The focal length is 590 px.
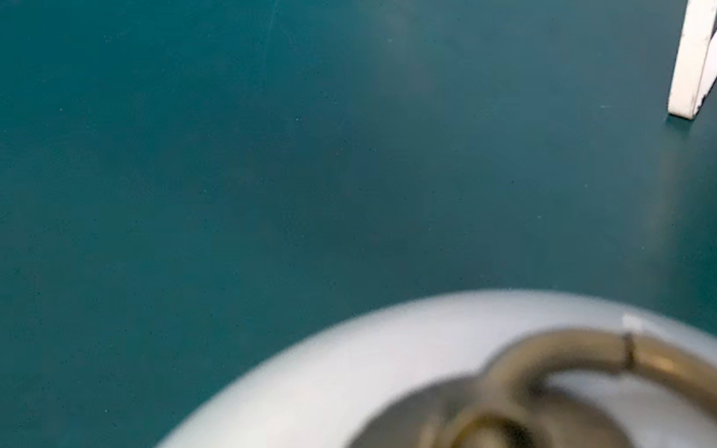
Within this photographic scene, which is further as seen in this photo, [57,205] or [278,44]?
[278,44]

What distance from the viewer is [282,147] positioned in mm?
313

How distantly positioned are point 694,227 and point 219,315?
0.635ft

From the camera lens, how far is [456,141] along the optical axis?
0.959 feet

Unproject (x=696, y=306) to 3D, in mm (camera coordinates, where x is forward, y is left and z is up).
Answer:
(197, -125, -28)

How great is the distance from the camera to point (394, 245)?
0.250 meters

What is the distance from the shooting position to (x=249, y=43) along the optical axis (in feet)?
1.295

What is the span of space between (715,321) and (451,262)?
103 mm

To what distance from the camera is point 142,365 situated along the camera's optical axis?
0.231 meters

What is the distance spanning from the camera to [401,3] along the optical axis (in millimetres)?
406

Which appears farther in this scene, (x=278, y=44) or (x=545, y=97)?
(x=278, y=44)

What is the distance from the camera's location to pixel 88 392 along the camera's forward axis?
228 millimetres

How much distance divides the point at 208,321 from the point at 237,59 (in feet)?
0.618

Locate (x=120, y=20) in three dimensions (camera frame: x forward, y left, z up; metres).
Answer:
(0.442, 0.147, 0.121)

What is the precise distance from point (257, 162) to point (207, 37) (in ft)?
0.448

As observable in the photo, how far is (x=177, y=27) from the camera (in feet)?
1.389

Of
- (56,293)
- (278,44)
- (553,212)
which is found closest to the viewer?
(553,212)

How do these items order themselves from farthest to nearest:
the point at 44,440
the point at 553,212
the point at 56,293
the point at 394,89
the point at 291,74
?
the point at 291,74, the point at 394,89, the point at 56,293, the point at 553,212, the point at 44,440

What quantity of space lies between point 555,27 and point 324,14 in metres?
0.149

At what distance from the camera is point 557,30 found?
353 mm

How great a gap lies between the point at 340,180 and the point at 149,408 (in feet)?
0.399

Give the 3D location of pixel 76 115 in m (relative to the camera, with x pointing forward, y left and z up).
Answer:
(0.365, 0.145, 0.052)

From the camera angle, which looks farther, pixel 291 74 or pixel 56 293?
pixel 291 74
